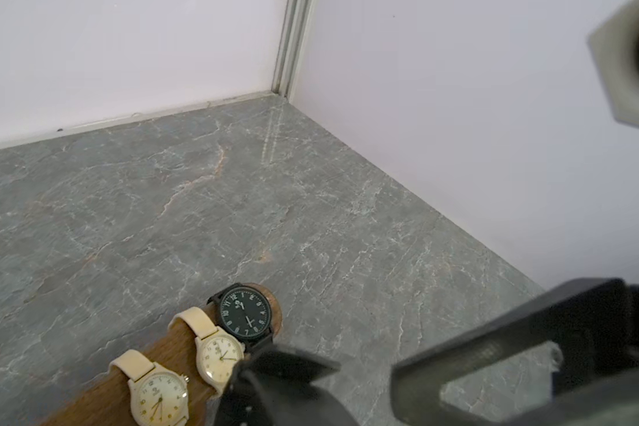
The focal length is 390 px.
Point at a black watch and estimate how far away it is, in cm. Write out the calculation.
Location: (243, 311)
Endpoints: (228, 333), (264, 296)
Span in pixels = √((264 - 228)² + (333 - 296)²) = 52 px
True span ≈ 3.8 cm
Depth = focal length × true span / span in pixels = 390 × 3.8 / 52 = 28.5 cm
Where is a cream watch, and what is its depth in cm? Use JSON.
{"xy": [158, 388], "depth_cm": 23.0}
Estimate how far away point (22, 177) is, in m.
0.447
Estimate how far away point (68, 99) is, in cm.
53.3
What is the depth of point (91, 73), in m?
0.538
